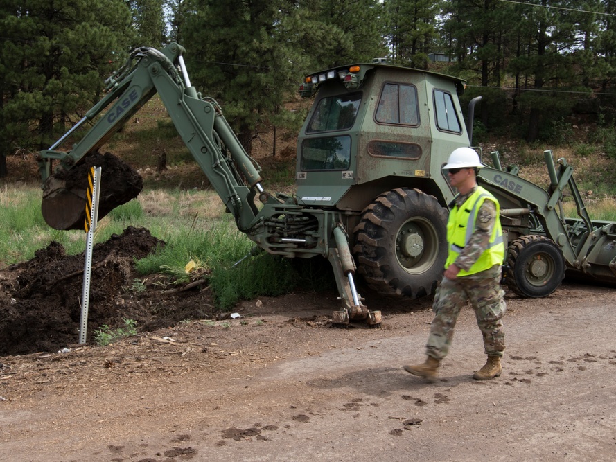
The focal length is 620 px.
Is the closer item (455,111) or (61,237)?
(455,111)

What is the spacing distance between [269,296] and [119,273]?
7.91 feet

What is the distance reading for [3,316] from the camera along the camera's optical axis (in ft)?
25.5

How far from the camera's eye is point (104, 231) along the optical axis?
12.7m

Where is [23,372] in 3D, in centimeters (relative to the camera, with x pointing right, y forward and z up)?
(-252, 549, -126)

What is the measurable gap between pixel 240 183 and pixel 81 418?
14.7 feet

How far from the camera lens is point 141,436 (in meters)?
4.12

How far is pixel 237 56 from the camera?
2589 cm

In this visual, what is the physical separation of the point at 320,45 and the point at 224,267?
20486 millimetres

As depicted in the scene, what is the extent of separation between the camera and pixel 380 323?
23.4 feet

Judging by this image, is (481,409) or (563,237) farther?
(563,237)

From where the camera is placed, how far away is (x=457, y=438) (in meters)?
4.16

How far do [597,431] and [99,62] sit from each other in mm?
25254

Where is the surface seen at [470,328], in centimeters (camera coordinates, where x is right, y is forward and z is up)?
(187, 714, -112)

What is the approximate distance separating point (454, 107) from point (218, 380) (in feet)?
17.2

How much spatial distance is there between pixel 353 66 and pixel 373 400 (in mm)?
4373

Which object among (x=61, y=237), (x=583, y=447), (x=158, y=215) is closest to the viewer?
(x=583, y=447)

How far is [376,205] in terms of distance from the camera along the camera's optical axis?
7502 mm

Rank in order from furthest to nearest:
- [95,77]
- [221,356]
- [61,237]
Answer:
[95,77]
[61,237]
[221,356]

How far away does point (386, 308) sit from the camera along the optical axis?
8138mm

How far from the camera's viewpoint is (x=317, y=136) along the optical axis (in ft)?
26.9

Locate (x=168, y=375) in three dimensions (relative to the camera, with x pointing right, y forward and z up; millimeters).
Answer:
(-1219, 5420, -1261)

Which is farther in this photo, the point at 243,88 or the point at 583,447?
the point at 243,88
